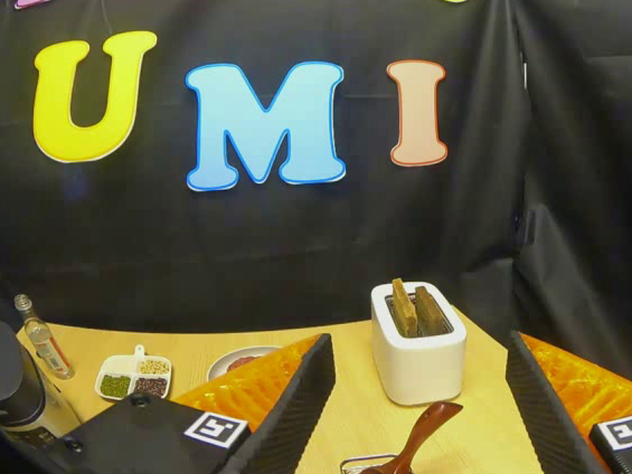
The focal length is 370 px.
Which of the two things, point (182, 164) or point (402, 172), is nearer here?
point (182, 164)

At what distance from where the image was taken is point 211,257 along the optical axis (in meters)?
0.793

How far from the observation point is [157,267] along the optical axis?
30.32 inches

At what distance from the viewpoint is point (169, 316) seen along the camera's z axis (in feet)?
2.627

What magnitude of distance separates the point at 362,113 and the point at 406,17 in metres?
0.339

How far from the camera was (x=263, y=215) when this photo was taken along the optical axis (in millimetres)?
798

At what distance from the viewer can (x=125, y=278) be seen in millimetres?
758

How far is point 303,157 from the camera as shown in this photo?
30.93 inches

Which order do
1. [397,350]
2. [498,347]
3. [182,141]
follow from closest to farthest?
[397,350], [498,347], [182,141]

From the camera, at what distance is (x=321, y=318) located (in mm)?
886

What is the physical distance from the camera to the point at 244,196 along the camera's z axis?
0.777 meters

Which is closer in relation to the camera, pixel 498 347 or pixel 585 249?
pixel 498 347

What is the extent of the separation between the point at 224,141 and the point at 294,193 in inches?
8.14

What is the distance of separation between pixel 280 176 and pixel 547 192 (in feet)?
2.295

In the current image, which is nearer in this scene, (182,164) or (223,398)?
(223,398)

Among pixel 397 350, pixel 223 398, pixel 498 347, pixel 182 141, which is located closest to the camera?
pixel 223 398

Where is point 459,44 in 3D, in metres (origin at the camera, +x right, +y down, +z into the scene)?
(0.367, -0.608, 0.799)

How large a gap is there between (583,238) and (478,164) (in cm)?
36.8

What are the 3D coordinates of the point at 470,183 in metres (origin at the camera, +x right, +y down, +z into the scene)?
(0.412, -0.159, 0.887)

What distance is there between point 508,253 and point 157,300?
0.936 meters

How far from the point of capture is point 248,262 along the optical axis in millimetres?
814

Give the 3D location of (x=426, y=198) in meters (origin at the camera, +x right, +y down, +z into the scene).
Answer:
(0.283, -0.111, 0.884)

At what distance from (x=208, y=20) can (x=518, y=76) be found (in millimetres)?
860
